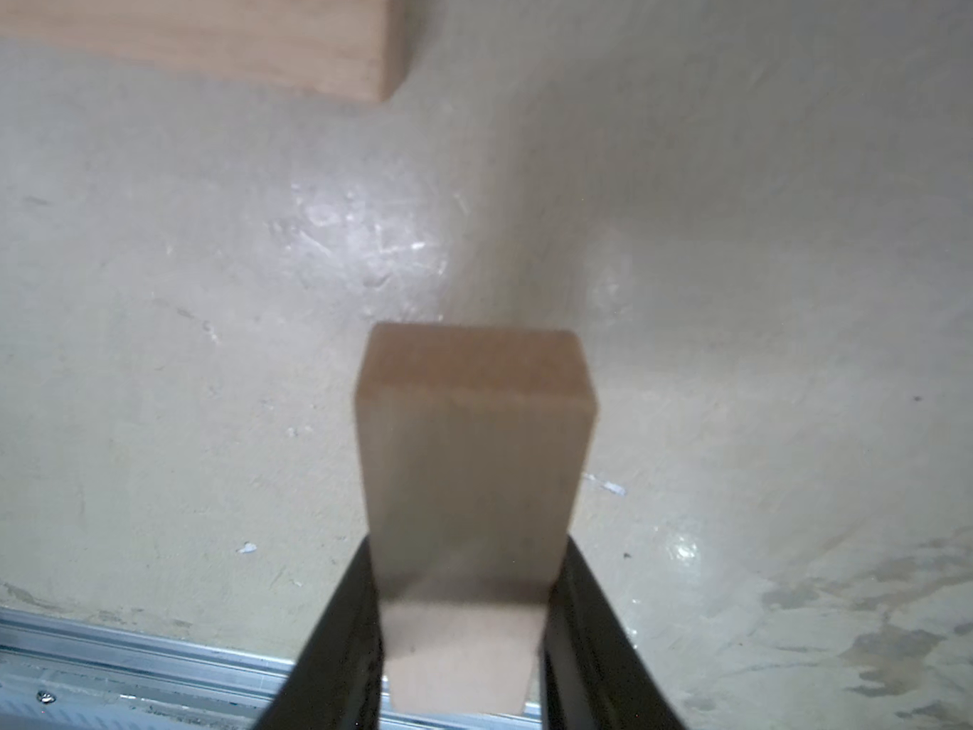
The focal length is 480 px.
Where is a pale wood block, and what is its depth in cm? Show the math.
Pixel: (480, 559)
Edge pixels: (368, 516), (568, 522)
Size in pixels = √((568 - 368)² + (522 - 516)²) = 200 px
Physical size ≈ 2.8 cm
Depth = focal length · physical size / size in pixels = 480 · 2.8 / 200 = 6.7 cm
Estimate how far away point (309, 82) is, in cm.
7.3
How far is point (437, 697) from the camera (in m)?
0.099
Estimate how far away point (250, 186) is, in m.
0.098
